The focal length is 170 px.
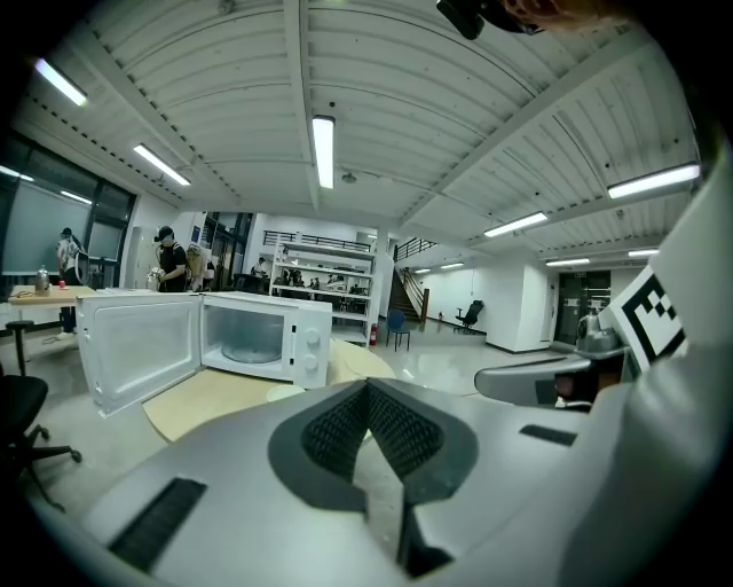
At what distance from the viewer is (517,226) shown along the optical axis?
2219 mm

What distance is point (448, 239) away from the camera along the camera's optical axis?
4092 millimetres

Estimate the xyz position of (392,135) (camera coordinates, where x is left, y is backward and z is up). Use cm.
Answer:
(-31.2, -158.9, 182.8)

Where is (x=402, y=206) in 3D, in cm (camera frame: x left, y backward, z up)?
(-75.6, -327.4, 176.3)

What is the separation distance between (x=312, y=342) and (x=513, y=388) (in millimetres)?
445

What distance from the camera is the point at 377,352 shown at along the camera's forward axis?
310.0cm

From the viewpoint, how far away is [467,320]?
484.6 centimetres

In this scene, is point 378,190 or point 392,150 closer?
point 392,150

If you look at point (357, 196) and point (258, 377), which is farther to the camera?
point (357, 196)

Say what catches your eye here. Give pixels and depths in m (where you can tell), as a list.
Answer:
- microwave [258, 335]: 0.653 m
- bowl [286, 393]

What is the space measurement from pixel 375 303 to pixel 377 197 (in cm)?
210.4

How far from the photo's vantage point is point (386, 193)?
286.5 centimetres

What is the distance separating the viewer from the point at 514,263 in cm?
376.1

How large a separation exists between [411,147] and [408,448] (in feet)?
8.388

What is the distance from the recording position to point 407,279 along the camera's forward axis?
5.222m

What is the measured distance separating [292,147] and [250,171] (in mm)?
1086

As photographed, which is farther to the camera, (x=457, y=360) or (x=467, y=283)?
(x=467, y=283)

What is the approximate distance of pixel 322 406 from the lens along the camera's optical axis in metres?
0.070
